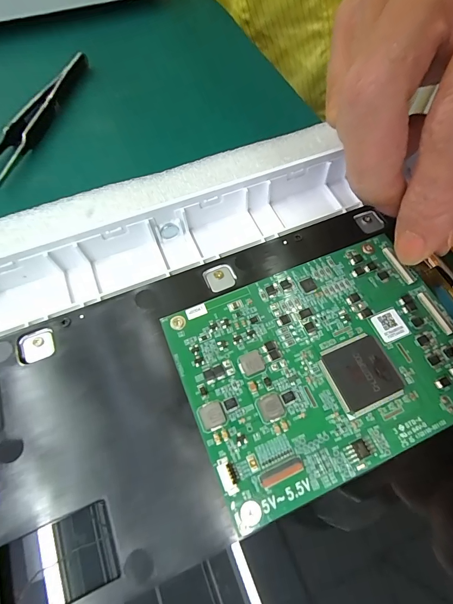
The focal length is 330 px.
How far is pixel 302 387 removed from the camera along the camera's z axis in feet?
0.345

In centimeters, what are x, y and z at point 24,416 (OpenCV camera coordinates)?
(-6.4, 3.7, 10.9)

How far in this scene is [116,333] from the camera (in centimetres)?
12.1

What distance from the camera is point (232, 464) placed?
9.6 centimetres

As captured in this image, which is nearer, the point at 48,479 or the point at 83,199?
the point at 48,479

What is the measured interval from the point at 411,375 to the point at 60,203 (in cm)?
16.5

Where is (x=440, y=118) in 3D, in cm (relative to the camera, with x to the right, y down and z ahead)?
(6.1, -5.2, 9.1)

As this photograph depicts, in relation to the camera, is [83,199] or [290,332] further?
[83,199]

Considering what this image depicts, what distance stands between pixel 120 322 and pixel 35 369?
32mm

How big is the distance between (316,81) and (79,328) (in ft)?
1.115

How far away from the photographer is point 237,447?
98mm

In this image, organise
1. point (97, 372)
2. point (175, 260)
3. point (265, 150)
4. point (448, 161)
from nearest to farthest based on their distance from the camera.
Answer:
point (448, 161), point (97, 372), point (175, 260), point (265, 150)

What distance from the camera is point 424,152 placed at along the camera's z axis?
98 mm

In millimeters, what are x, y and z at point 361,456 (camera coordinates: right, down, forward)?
(40, 45, 95)

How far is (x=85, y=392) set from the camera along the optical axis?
0.111m

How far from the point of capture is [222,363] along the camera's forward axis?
11.0 cm

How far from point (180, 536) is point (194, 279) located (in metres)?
0.083

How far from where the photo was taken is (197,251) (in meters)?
0.149

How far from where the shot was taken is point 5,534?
0.094m

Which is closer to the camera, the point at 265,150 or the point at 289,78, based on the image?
the point at 265,150

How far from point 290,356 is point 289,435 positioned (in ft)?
0.081

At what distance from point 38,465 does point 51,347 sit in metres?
0.039

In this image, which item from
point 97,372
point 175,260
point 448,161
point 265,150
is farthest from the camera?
point 265,150
